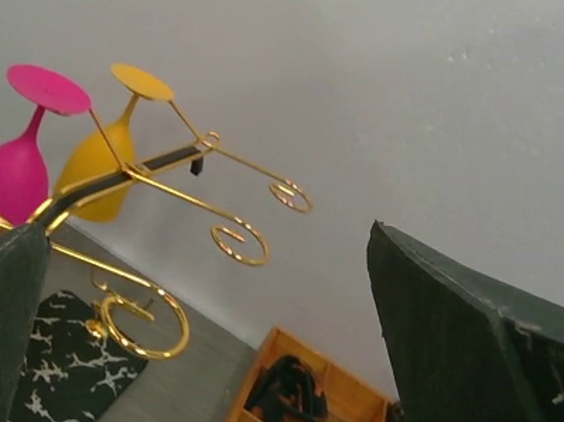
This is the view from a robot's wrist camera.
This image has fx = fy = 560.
**Estimate the real-world distance between the spot at <536, 378> and the spot at <457, 50>. Reply in plain English.**
Best guess: 60.9cm.

**In terms of distance to the camera, which is greater: the spot at <462, 315> or the spot at <457, 50>? Reply in plain English.**
That would be the spot at <457, 50>.

**How far is the spot at <470, 52> from where the picture was taken? Reply in plain English.**
The depth is 62.9cm.

**Judging from the image, how far is the spot at <470, 52> from the spot at <462, 315>? Reply in plain English.**
It's about 59.1cm.

**Find the depth of the spot at <64, 206>. Reply in plain English.**
Somewhere near 35.5cm.

**Estimate the distance that separates the spot at <140, 124> and the spot at <64, 206>. Reply in plain English.**
Roughly 40.8cm in a straight line.

**Looking at this photo, what's the depth of the spot at <143, 419>? Reply in plain English.**
It's about 59.6cm away.

